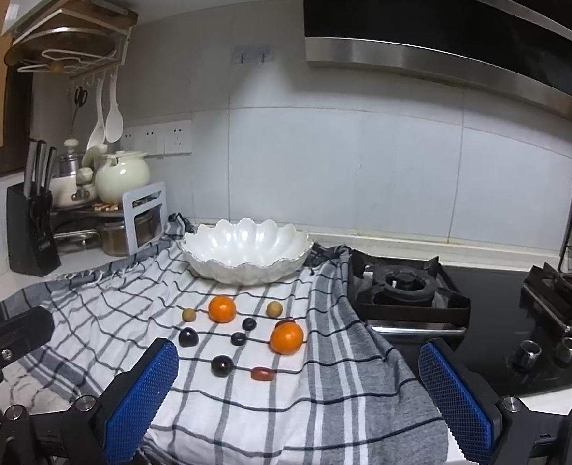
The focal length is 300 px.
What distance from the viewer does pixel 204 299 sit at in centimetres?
51.4

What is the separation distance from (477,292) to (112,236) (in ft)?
2.880

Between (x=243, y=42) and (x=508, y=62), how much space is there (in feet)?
2.101

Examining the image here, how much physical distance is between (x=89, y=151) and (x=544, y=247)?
131.2cm

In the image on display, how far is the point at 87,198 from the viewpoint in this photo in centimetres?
69.1

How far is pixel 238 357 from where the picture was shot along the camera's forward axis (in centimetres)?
37.6

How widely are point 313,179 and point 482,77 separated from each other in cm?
48.8

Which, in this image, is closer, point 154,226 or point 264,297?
point 264,297

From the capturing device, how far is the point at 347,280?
517mm

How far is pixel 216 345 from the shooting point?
39.6cm

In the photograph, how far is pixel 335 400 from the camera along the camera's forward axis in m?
0.293

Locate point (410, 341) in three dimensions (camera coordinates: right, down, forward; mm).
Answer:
(187, 162, 397)

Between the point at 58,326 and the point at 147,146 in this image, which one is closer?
the point at 58,326

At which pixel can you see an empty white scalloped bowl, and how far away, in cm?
[246,243], 73.7 cm

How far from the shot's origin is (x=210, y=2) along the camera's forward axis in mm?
595

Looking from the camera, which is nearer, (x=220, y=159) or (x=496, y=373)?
(x=496, y=373)

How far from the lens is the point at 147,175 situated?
0.720 meters

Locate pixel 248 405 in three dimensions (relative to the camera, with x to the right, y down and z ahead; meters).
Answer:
(-0.044, 0.194, 0.294)
